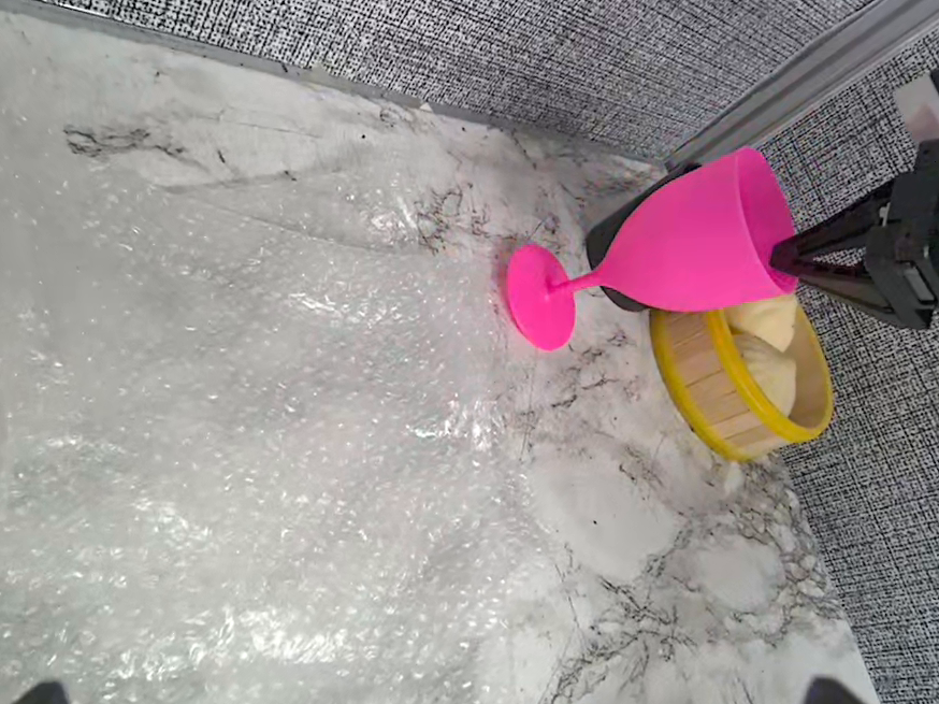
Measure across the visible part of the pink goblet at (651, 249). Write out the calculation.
Real size: about 18.6 cm
Edges: (504, 285), (790, 216)
Apparent size = sqrt((790 - 504)^2 + (285 - 216)^2) = 294 px
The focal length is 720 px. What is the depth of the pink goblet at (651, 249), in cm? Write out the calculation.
Distance from the camera = focal length * real size / apparent size = 720 * 18.6 / 294 = 45.6 cm
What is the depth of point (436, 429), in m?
0.423
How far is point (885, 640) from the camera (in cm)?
65.0
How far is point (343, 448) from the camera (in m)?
0.379
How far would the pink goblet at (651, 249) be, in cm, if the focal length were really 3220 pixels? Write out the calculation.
Distance from the camera = focal length * real size / apparent size = 3220 * 18.6 / 294 = 203.7 cm
